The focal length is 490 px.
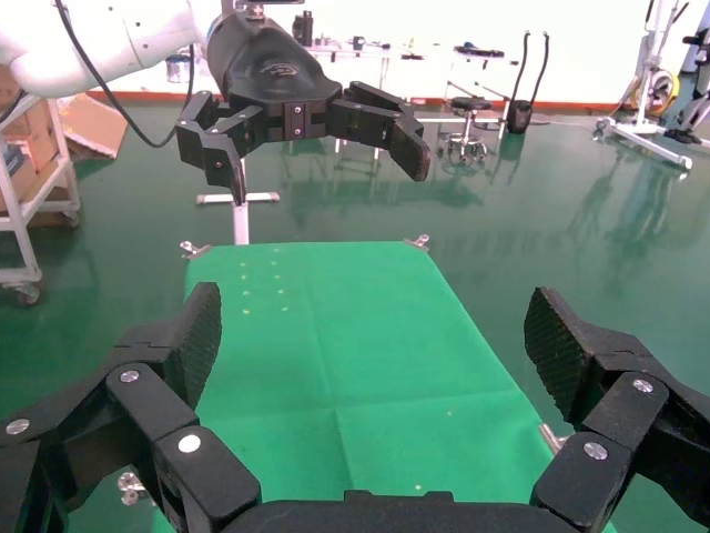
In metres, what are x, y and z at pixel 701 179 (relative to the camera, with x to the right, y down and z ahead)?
(2.673, -0.671, 3.758)

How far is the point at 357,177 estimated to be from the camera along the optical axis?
144.95 inches

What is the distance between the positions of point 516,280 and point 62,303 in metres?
2.18

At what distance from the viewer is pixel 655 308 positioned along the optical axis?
2.41 meters

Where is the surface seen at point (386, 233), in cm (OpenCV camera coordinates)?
(19.0, -19.8, 296.3)

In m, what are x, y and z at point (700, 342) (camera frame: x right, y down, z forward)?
(1.571, 0.347, 2.208)

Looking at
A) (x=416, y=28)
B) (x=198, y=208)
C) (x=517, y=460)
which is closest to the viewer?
(x=517, y=460)

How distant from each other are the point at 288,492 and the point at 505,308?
6.132ft

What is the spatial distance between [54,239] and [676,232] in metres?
3.64

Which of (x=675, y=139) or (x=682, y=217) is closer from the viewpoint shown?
(x=682, y=217)

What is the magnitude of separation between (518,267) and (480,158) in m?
1.62

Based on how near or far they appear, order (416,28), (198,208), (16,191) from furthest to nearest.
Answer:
(416,28) > (198,208) > (16,191)

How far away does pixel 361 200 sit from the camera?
131.25 inches

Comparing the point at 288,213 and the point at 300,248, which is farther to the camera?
the point at 288,213

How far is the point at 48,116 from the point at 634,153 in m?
4.32

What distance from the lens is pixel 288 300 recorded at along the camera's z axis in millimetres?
1093

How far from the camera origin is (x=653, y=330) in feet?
7.44

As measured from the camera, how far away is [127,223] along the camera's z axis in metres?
2.66

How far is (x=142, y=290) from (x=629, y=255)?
2631 millimetres

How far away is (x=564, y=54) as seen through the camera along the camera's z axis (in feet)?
15.23

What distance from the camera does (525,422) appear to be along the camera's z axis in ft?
2.67

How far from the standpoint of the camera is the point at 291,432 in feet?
2.58

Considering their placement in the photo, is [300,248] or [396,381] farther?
[300,248]
